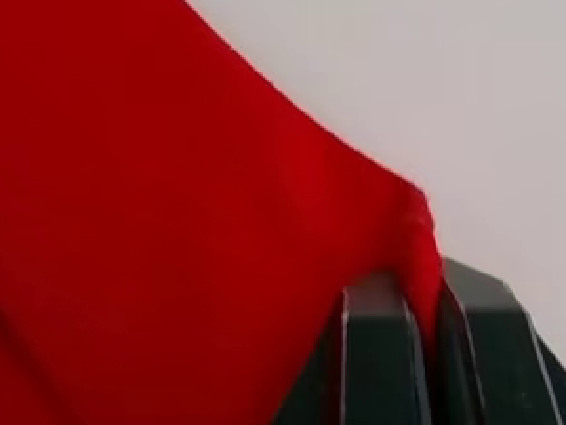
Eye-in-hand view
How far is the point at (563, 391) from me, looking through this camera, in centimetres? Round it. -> 6
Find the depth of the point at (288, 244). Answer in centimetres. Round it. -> 10
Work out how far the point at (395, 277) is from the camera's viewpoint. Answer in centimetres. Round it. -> 9
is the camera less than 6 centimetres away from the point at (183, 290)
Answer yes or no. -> No.
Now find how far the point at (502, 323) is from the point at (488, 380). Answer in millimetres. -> 7
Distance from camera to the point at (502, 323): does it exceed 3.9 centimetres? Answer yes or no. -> Yes.
